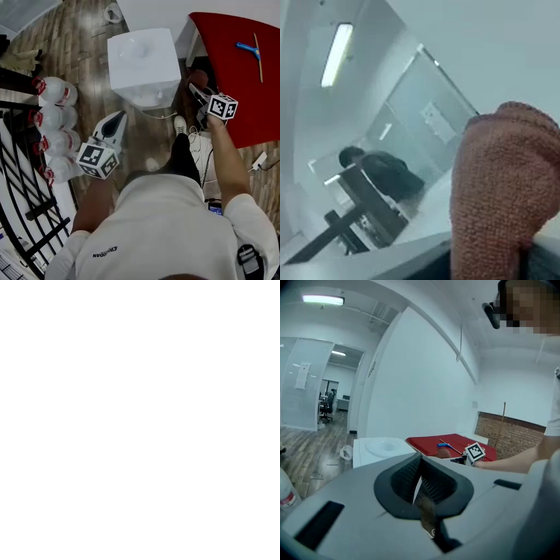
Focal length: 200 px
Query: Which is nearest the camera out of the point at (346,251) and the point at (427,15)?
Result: point at (427,15)
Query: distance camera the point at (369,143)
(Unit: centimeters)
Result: 471
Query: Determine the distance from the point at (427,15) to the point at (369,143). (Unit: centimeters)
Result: 432
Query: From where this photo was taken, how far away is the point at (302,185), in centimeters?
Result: 354
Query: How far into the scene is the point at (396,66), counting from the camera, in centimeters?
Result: 333
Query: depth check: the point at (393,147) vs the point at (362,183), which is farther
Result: point at (393,147)
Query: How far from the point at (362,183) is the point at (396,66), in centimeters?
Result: 233
